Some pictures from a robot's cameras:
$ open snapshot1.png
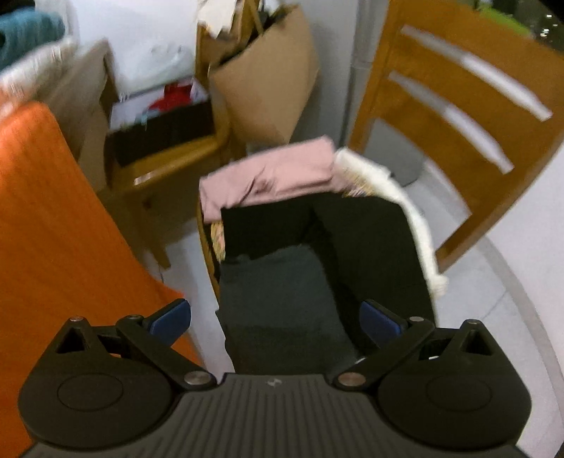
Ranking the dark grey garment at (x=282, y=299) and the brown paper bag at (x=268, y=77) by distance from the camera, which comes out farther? The brown paper bag
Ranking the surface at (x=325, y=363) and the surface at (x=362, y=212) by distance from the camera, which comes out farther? The surface at (x=362, y=212)
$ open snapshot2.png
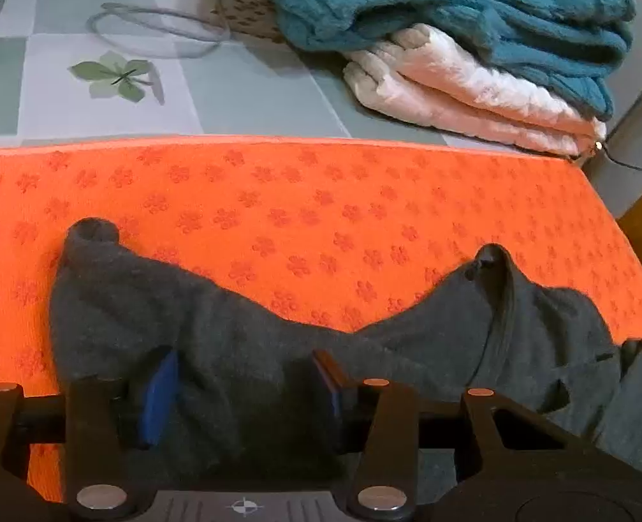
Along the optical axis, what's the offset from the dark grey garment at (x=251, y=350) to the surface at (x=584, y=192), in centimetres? About 27.0 centimetres
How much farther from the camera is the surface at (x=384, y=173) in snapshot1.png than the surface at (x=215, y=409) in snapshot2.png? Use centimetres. 42.0 centimetres
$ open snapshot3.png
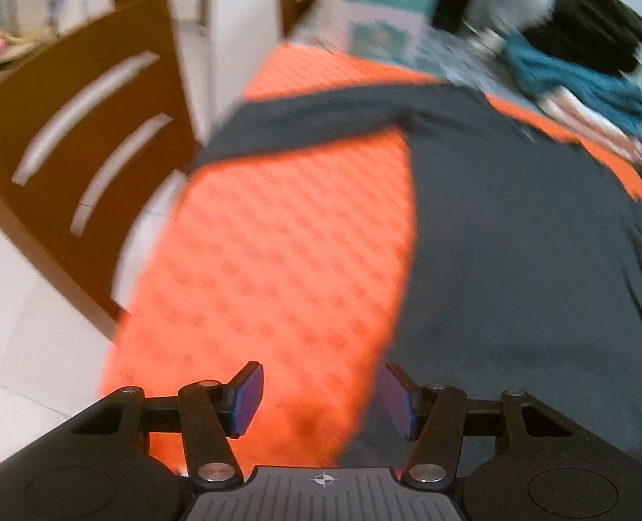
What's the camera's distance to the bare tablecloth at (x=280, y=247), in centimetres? About 26.7 centimetres
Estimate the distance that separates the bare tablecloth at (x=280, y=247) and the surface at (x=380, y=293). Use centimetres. About 8.1 centimetres
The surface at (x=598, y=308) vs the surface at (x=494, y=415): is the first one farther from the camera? Yes
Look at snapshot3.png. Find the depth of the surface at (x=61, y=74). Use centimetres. About 31.0 centimetres
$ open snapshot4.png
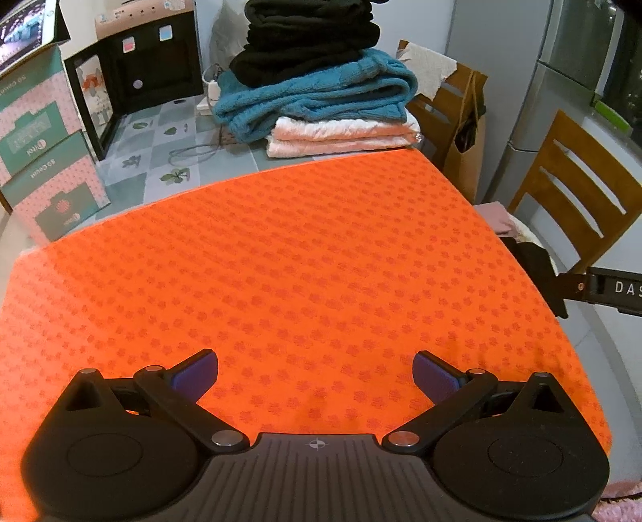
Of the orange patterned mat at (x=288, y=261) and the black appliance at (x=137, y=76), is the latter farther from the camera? Yes
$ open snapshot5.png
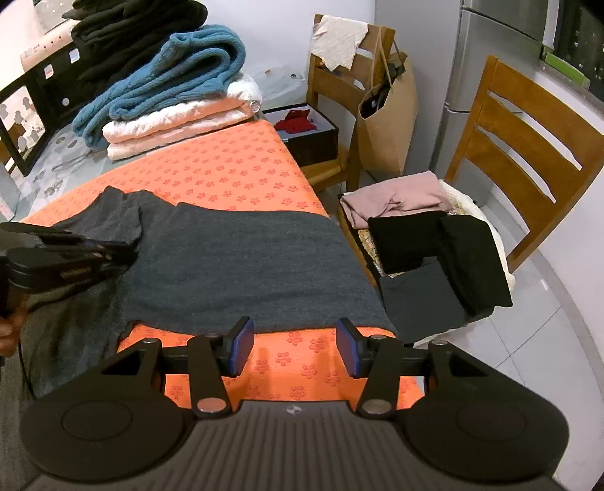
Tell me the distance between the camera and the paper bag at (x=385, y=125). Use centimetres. About 67.0 centimetres
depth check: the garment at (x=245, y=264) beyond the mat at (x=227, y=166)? No
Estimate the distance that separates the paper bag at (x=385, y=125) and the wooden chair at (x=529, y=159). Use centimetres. About 41.0 centimetres
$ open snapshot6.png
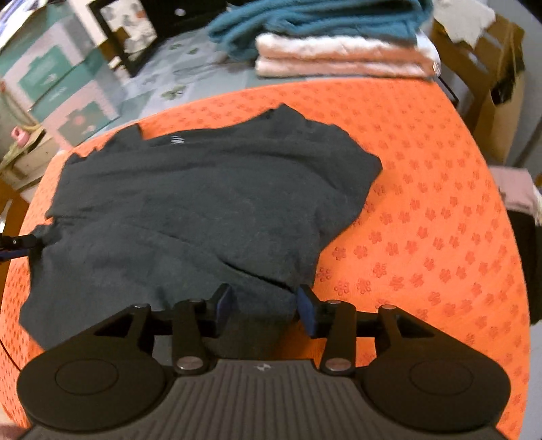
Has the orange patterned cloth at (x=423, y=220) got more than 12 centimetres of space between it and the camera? Yes
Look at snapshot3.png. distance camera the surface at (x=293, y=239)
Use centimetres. About 27.3 centimetres
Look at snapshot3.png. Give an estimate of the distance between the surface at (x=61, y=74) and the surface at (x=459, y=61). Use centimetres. About 76.9 centimetres
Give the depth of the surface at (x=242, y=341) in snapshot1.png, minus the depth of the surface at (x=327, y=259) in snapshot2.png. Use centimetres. 8.4 centimetres
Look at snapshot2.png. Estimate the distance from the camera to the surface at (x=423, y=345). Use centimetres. About 21.7 centimetres
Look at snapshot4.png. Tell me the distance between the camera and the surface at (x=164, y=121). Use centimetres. About 61.2 centimetres
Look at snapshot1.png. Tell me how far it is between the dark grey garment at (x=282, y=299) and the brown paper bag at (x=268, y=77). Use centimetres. About 45.4 centimetres
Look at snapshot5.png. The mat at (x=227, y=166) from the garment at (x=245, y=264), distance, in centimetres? About 17.1 centimetres
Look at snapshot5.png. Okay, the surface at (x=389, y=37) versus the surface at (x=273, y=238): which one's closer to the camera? The surface at (x=273, y=238)
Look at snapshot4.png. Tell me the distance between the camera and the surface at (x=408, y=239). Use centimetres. About 38.3 centimetres
